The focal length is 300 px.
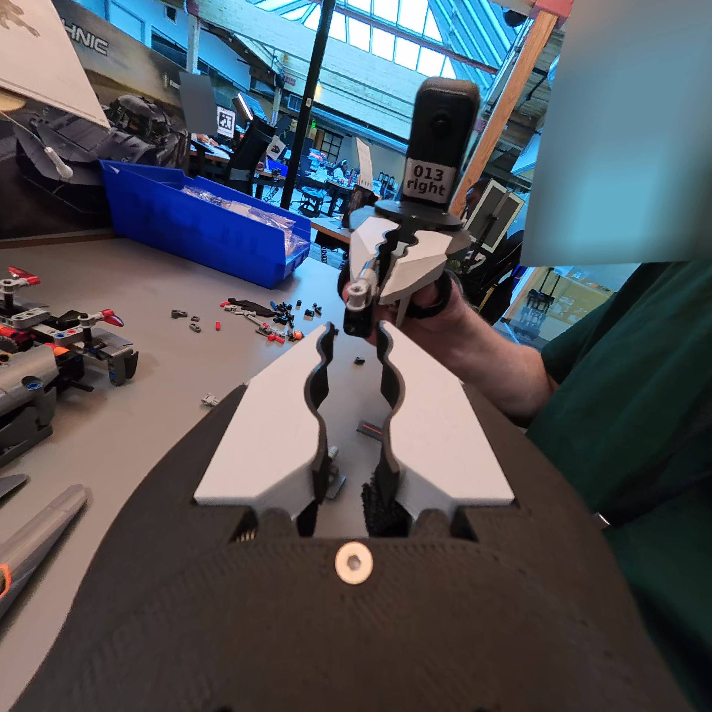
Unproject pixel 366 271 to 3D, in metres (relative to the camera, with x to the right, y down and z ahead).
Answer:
(0.005, -0.041, 0.144)

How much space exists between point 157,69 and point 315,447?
0.70 metres

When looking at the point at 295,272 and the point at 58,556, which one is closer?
the point at 58,556

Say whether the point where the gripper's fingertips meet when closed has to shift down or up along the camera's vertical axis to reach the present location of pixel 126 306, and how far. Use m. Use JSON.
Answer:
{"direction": "up", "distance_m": 0.040}

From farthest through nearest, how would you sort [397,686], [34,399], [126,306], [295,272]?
[295,272], [126,306], [34,399], [397,686]

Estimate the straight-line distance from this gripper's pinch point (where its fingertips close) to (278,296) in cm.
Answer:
38.7

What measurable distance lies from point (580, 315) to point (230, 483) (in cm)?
483.2

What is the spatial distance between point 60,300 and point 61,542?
265mm

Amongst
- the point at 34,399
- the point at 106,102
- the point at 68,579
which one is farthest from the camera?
the point at 106,102

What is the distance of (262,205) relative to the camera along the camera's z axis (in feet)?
2.07

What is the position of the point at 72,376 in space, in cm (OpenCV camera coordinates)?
(-21.2, 1.6, 22.4)

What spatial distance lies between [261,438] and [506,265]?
2.27 m

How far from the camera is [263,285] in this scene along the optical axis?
1.684ft

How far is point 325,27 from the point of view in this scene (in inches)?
48.48

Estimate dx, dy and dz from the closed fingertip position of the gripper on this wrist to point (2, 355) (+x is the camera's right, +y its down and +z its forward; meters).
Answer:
(-0.225, 0.015, 0.038)

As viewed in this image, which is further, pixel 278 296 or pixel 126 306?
pixel 278 296

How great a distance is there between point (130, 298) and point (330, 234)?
151.6 centimetres

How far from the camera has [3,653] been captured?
11.9 cm

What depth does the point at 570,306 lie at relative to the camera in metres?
3.89

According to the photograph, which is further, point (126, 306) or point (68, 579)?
point (126, 306)

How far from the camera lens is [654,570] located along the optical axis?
0.17 m

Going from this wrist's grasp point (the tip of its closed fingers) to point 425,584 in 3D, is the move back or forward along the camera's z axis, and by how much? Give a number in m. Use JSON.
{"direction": "back", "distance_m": 0.105}

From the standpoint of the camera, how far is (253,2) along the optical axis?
4.99m

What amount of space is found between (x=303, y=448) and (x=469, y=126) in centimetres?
24.8

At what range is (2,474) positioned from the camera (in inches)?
6.63

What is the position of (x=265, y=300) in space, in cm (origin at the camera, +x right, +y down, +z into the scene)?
(-14.4, -8.8, 47.5)

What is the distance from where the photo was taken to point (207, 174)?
7.510 ft
